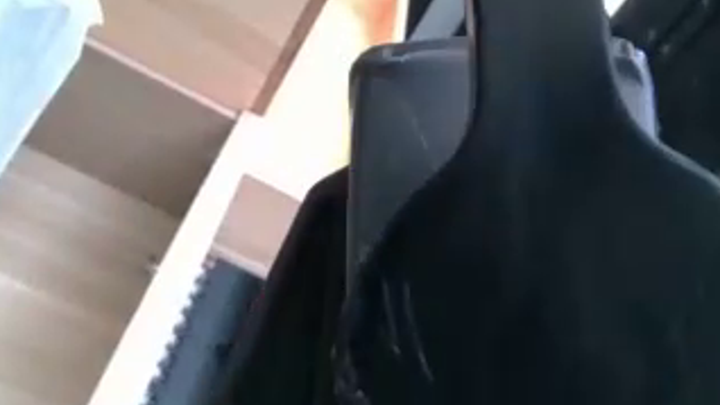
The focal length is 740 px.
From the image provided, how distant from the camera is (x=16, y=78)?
1.319ft

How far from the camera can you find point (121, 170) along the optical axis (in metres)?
0.786

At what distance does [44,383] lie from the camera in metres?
0.586

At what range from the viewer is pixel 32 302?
637 millimetres

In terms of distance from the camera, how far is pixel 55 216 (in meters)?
0.723

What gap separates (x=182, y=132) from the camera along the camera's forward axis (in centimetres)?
76.4

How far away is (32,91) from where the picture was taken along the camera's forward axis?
0.410 m

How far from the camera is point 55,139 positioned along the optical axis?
0.774 meters

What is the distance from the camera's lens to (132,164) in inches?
30.81
